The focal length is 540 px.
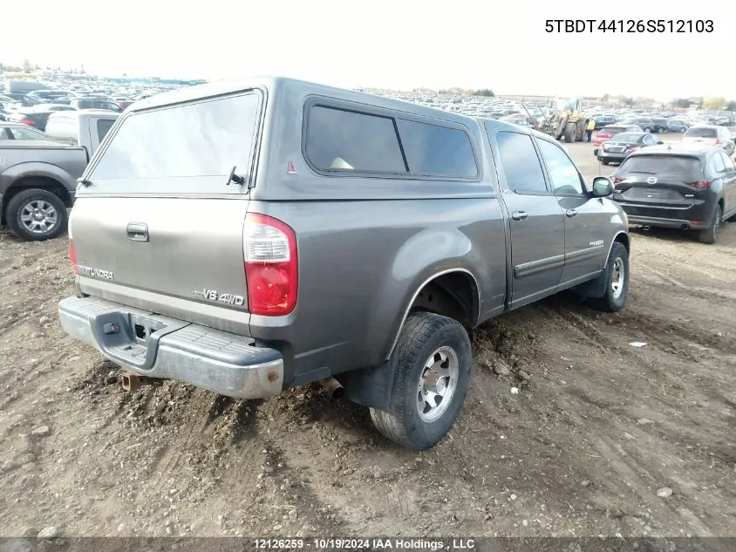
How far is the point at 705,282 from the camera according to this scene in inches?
287

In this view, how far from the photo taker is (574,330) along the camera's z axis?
537 centimetres

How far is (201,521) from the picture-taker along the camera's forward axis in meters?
2.57

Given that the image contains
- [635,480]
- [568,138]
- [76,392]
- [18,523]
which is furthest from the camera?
[568,138]

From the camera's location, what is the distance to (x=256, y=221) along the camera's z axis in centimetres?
235

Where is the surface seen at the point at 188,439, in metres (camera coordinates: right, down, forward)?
(-1.07, 0.98, 3.22)

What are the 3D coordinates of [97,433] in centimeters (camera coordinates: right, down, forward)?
(-163, 95, 325)

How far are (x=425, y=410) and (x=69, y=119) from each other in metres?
9.45

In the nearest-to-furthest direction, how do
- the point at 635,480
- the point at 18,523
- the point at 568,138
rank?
the point at 18,523 → the point at 635,480 → the point at 568,138

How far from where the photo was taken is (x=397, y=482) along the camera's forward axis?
2924 mm

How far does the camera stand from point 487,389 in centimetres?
402

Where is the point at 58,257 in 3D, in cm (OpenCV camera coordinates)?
(-419, -25, 729)

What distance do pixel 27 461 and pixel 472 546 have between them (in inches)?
95.6

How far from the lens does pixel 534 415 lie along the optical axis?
3.67 meters

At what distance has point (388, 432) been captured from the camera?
3.04 metres

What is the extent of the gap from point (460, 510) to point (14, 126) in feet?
34.1

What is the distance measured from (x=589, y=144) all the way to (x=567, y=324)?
30.9 meters

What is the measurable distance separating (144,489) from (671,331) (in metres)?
4.93

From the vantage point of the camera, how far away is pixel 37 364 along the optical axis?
4131 mm

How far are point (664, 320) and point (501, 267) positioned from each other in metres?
2.93

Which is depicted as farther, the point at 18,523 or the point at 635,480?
the point at 635,480

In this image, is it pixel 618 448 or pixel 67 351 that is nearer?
pixel 618 448

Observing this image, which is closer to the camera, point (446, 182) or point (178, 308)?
point (178, 308)
